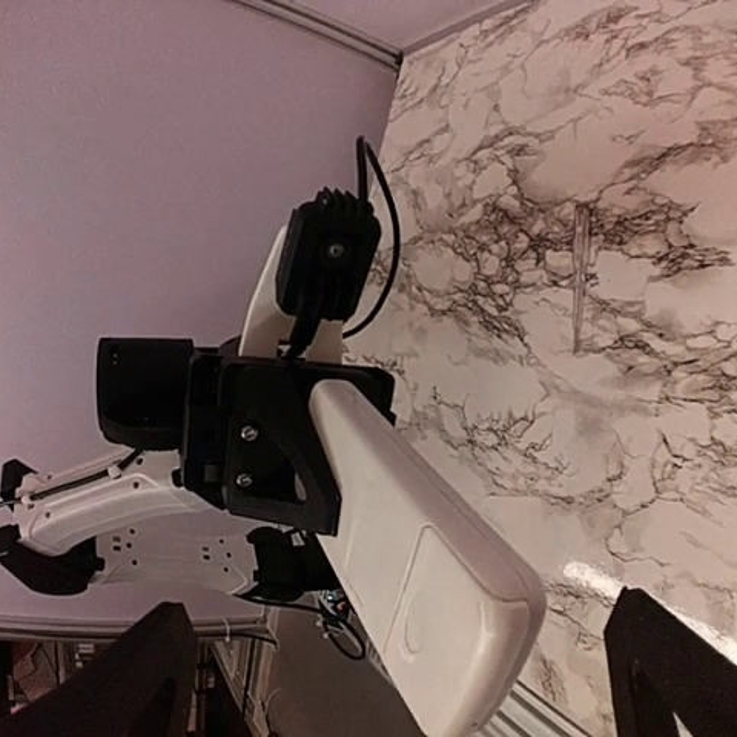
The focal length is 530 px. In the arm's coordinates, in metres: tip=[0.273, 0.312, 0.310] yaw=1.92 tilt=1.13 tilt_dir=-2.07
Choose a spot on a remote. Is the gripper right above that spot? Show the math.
Remote: at (404, 553)
Spot straight below the gripper: (467, 618)
Gap right in the image ~ -0.026 m
Gap up in the image ~ 0.013 m
Image right, in the arm's axes = (cos(yaw), sin(yaw)) = (cos(1.92), sin(1.92)) = (-0.342, 0.940)
Image up, in the arm's axes = (-sin(yaw), cos(yaw)) = (-0.940, -0.342)
Move = gap right * image right + gap up * image up = -0.026 * (-0.342, 0.940) + 0.013 * (-0.940, -0.342) = (-0.003, -0.029) m
Target = tip + move = (0.273, 0.312) + (-0.003, -0.029) = (0.270, 0.283) m
Length of the move = sqrt((-0.003)**2 + (-0.029)**2) = 0.029 m
Lined up (within 0.02 m)? 0.029 >= 0.02, so no
